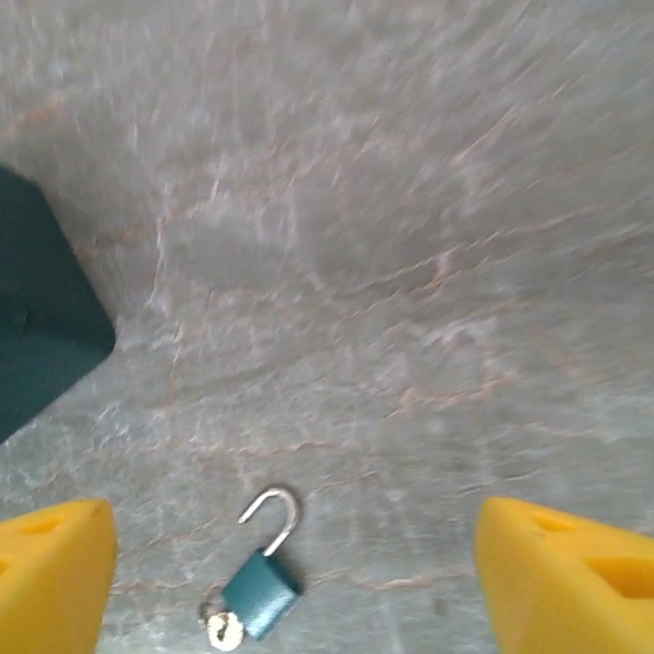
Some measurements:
**Question:** how much do we translate the arm in the plane at right angles to the fingers to target the small teal padlock at column 262, row 587
No need to be exact.
**Answer:** Move 1 centimeter left and 11 centimeters down.

**Question:** Relative to the gripper's current aim, how far over and up or down is the silvery key at column 221, row 631? No need to be exact.
**Answer:** Roughly 3 centimeters left and 14 centimeters down.

**Question:** How far does the hand need to go straight ahead to be even with the small teal padlock at column 262, row 587? No need to be exact.
**Answer:** About 7 centimeters.

**Question:** What's the forward offset of the silvery key at column 221, row 631 from the fingertips along the tool axis? No need to be exact.
**Answer:** About 7 centimeters.

